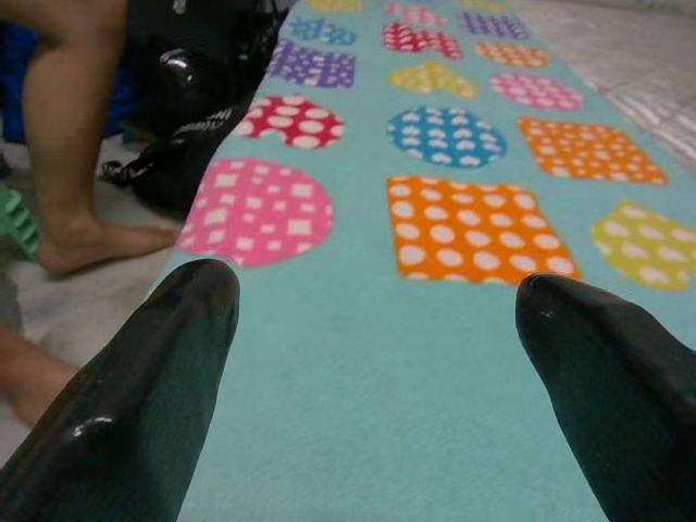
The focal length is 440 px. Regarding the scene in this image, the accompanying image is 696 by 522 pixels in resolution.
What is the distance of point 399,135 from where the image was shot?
1.567 ft

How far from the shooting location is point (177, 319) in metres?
0.072

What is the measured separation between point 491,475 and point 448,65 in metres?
0.614

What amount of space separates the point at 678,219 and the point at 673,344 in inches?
16.75

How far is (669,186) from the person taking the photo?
0.456 meters

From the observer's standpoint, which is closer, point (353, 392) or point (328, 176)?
point (353, 392)

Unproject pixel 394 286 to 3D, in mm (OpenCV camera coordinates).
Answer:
(28, 17, 300)

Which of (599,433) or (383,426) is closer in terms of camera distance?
(599,433)

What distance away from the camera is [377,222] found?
354mm

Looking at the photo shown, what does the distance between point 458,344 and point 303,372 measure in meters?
0.094

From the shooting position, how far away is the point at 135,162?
976mm

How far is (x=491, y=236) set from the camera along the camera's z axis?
13.98 inches

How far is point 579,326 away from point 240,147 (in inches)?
15.22

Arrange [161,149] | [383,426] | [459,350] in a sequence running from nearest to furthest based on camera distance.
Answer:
[383,426]
[459,350]
[161,149]

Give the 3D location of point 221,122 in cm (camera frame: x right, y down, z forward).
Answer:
(-24.8, -26.1, 83.4)

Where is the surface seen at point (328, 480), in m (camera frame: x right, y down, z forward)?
(-0.011, 0.098, 0.199)

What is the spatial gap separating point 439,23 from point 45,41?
667 millimetres

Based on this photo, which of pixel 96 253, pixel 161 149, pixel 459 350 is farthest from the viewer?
pixel 161 149

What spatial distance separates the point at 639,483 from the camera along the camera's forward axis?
6.3 cm

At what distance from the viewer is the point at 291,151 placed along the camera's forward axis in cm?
42.4

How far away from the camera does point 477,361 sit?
0.847 ft

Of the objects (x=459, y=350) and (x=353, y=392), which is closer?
(x=353, y=392)

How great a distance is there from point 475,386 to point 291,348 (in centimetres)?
10.4
